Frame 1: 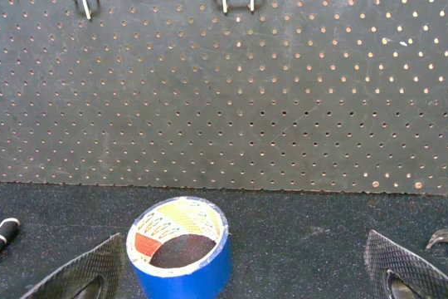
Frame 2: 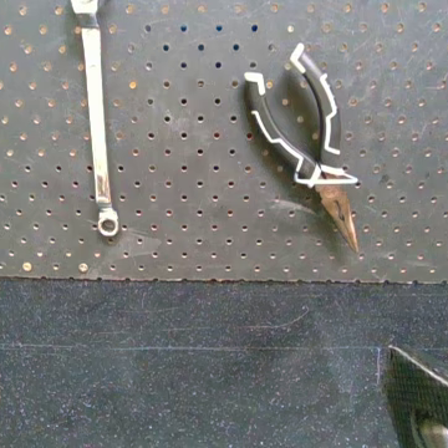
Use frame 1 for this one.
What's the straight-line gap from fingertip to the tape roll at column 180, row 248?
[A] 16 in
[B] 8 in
B
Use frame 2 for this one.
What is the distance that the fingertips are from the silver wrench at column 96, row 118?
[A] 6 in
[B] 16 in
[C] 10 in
C
